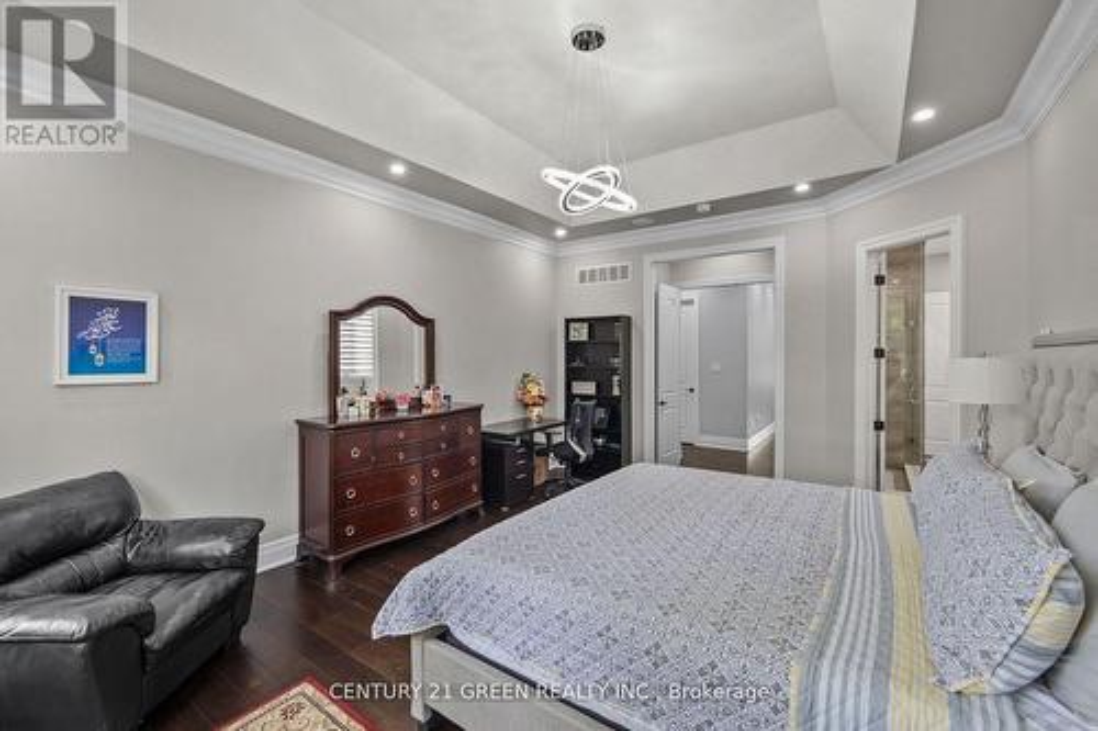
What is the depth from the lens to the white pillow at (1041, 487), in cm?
168.2
